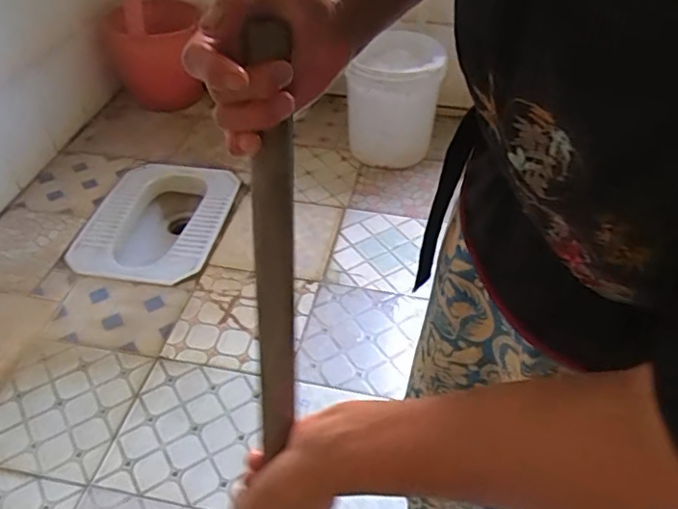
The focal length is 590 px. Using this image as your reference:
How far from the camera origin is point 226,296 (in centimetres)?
140.7

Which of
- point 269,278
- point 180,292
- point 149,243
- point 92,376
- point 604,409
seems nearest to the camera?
point 604,409

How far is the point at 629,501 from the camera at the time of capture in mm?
254

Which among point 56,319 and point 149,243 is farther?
point 149,243

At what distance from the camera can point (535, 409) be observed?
308mm

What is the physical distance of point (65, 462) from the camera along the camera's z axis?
111.1 cm

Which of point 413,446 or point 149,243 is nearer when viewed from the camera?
point 413,446

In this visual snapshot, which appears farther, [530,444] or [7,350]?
[7,350]

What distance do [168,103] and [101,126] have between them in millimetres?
219

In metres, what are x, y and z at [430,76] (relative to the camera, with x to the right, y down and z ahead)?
(0.259, -0.505, 1.671)

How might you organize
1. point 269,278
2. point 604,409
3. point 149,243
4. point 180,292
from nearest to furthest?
point 604,409
point 269,278
point 180,292
point 149,243

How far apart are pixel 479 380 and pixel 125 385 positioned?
0.892 m

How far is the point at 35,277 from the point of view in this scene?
1429mm

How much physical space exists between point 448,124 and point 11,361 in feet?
4.404

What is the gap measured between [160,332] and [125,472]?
33.5cm

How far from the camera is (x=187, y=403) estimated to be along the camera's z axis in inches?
47.60

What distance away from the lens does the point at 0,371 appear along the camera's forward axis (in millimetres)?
1241

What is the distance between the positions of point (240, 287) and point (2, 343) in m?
0.527

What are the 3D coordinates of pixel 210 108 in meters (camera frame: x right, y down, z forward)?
(-0.430, -0.488, 1.965)

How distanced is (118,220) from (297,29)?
1.376m

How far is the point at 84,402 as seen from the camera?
120.7 centimetres

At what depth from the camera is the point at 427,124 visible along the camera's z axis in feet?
5.770

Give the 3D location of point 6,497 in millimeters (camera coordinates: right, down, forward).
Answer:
(-596, 435, 1052)
